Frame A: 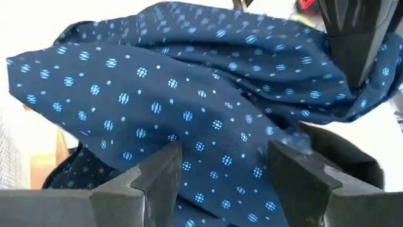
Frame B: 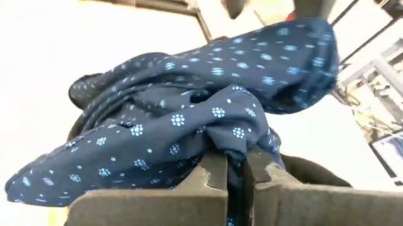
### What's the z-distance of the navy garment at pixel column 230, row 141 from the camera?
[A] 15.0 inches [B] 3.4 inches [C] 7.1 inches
[B]

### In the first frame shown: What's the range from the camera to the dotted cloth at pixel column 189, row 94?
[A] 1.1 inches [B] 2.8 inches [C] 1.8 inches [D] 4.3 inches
[D]

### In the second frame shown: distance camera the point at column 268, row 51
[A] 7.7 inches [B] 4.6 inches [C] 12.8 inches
[B]

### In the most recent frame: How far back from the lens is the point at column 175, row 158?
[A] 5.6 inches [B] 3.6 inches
[B]

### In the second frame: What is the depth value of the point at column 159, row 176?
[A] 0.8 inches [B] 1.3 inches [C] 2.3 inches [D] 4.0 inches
[D]

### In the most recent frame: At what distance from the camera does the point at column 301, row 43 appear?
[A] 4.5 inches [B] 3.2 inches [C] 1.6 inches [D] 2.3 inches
[A]

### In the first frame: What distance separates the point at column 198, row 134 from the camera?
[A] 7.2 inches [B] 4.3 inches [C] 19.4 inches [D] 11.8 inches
[B]

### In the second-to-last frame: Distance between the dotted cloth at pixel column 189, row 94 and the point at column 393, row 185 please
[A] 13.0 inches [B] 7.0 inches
[A]

